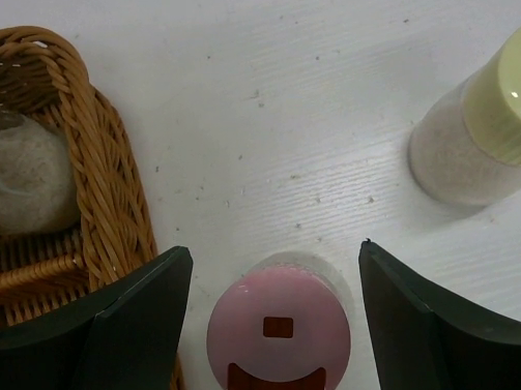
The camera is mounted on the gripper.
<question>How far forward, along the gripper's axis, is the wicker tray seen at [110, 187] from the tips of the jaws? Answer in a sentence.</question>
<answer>Projected onto the approach axis, the distance from the fingertips to the wicker tray seen at [110, 187] comes to 5.2 cm.</answer>
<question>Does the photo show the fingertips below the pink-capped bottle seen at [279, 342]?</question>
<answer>No.</answer>
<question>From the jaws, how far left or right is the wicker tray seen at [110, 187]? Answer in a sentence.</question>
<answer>The side offset from the fingertips to the wicker tray seen at [110, 187] works out to 8.1 cm to the left.</answer>
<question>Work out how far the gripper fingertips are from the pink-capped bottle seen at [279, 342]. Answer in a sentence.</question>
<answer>From the end effector fingertips to the pink-capped bottle seen at [279, 342] it is 3.3 cm.</answer>
